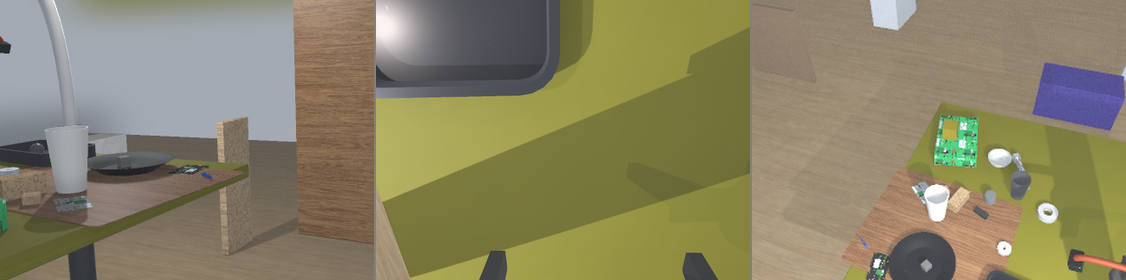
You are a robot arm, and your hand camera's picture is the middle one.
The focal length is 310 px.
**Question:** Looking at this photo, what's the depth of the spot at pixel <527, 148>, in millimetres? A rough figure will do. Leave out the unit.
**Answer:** 278

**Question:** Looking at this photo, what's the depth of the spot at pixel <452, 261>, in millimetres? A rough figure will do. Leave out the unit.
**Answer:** 309

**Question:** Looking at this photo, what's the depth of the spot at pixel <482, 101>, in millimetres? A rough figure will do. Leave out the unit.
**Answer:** 259

